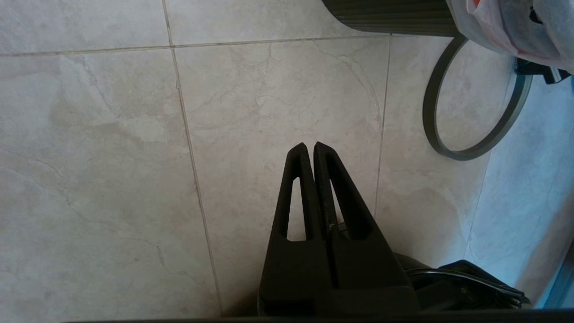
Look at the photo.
The distance between the camera and the point at column 511, row 216 comes out to 73 cm.
The point at column 44, row 161 has a depth from the camera of 33 cm.
From the lens, the point at column 548, row 256 is about 89 cm away.
When the point at column 472, row 81 and the point at column 102, row 97 are compared by camera distance, the farther is the point at column 472, row 81.
The estimated depth of the point at column 227, row 299 from the camera is 49 cm.
The distance from the point at column 162, row 255 to the point at column 472, row 81 is 59 cm.
Looking through the camera, the point at column 162, row 255 is about 42 cm away.
